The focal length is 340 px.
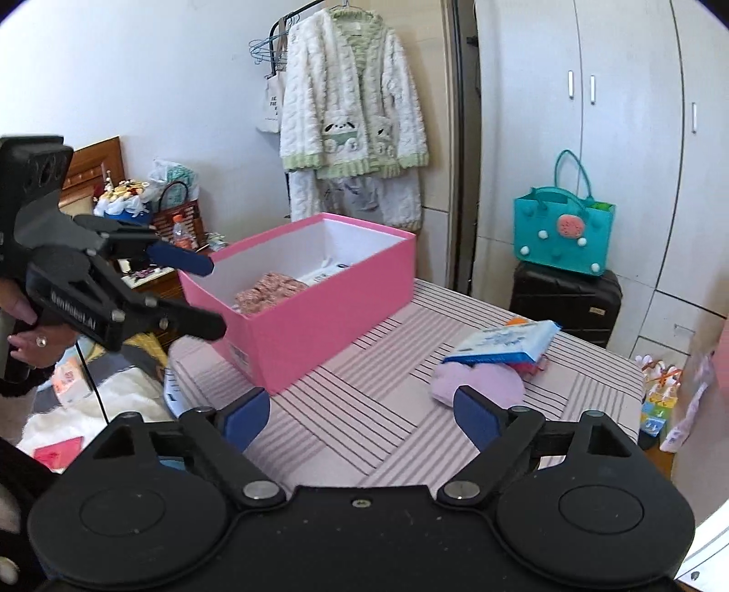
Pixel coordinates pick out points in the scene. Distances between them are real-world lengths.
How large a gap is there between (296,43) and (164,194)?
2.516 ft

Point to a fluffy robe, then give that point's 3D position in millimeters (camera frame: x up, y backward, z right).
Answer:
(351,119), at (648, -981, -30)

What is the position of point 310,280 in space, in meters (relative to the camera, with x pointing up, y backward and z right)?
(0.065, -0.601, -0.090)

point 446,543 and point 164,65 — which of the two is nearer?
point 446,543

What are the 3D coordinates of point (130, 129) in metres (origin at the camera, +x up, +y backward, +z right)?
(0.768, -0.994, -0.939)

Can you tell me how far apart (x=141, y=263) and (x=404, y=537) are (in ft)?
0.843

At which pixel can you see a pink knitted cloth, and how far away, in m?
[269,292], 0.500 m

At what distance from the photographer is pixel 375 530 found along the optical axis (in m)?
0.047

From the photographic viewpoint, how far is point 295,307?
34.8cm

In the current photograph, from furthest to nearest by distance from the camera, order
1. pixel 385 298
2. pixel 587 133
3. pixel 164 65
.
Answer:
pixel 164 65 > pixel 587 133 > pixel 385 298

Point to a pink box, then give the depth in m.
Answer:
(328, 310), 0.389 m

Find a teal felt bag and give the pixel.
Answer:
[561, 242]

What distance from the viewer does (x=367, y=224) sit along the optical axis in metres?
0.530

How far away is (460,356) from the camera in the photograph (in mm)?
375

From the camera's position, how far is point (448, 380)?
339 millimetres

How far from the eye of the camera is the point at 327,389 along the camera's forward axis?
14.90 inches

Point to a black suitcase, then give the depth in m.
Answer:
(565, 301), 0.849 m

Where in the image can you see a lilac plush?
[479, 383]

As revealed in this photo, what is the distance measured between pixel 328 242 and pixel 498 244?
780 millimetres

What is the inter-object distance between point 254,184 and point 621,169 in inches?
60.82

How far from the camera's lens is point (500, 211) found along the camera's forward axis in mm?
1080

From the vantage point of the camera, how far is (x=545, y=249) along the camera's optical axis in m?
0.874
